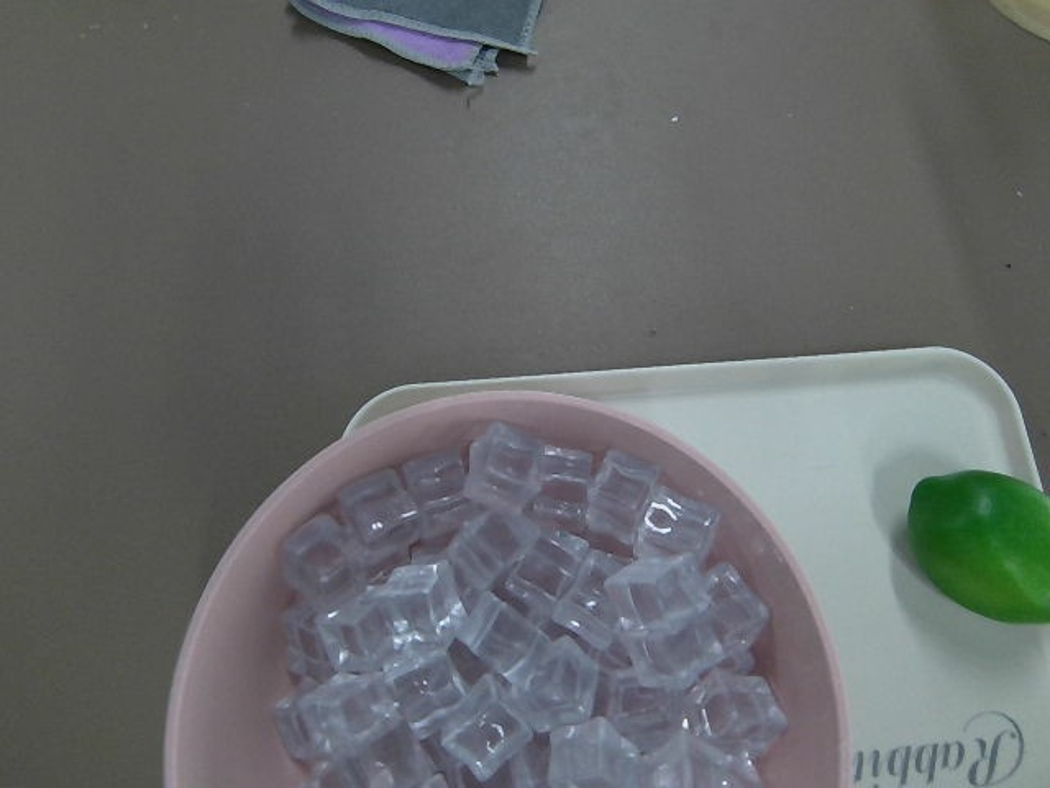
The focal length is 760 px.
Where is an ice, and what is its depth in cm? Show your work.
Location: (486, 731)
Endpoints: (458, 757), (511, 703)
Size in the image = √((511 - 458)² + (757 - 703)²) = 76 px
True size ≈ 2.4 cm
Depth = focal length · true size / size in the image = 760 · 2.4 / 76 = 24.0 cm
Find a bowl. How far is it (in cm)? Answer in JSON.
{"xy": [232, 677], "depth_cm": 24.5}
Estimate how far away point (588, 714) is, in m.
0.255
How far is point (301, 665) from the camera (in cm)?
27.3
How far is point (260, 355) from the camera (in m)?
0.359
